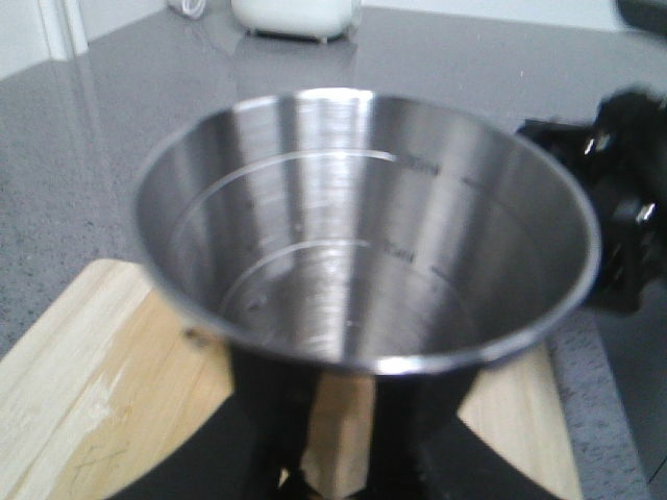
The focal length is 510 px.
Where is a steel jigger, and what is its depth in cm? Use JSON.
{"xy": [365, 230], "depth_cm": 12.0}
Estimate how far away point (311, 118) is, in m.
0.10
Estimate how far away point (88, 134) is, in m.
0.52
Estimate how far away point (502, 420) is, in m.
0.25
